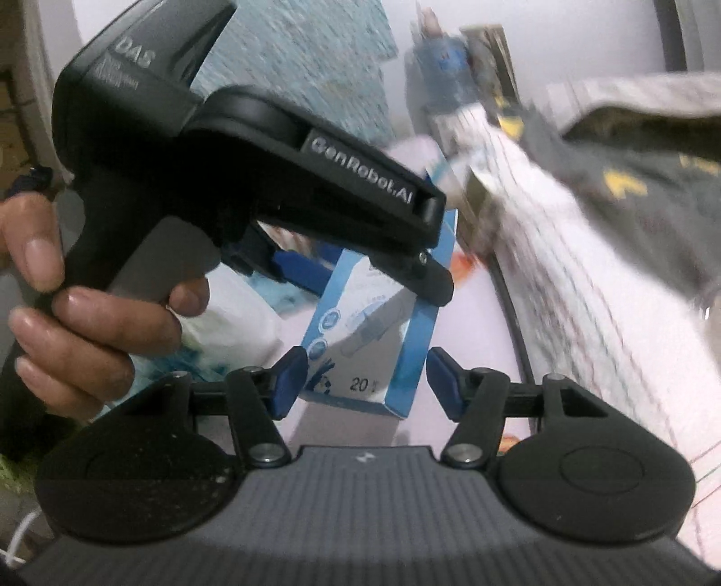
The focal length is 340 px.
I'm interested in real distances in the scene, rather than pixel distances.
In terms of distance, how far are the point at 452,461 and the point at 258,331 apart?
9.41 inches

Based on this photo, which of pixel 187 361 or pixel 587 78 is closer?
pixel 187 361

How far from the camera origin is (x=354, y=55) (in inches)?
58.70

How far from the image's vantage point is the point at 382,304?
0.148 meters

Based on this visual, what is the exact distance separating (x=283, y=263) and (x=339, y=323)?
63 millimetres

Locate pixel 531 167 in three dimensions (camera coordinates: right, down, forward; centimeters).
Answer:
(18.8, -12.4, 33.4)

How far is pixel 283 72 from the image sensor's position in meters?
1.559

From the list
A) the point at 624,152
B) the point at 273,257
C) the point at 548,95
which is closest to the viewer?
the point at 273,257

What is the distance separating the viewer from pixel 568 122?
0.368 meters

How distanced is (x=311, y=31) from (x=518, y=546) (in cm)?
194.9

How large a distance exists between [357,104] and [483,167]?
1.535m

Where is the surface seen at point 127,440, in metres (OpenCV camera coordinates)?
(-0.050, 0.034, 0.051)

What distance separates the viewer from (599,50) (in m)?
1.232

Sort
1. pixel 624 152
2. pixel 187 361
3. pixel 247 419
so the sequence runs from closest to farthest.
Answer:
pixel 247 419 < pixel 187 361 < pixel 624 152

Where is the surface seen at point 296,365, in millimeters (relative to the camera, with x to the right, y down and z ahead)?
(-23, 30, 108)

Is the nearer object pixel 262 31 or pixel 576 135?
pixel 576 135

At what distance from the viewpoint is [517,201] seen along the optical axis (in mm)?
299

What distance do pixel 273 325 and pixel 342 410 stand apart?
0.103m

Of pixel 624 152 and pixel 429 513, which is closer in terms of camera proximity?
pixel 429 513

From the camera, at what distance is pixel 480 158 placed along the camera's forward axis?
36.2 cm

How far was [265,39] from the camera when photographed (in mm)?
1445

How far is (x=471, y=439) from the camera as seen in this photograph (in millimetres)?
61

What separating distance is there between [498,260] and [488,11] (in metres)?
1.700
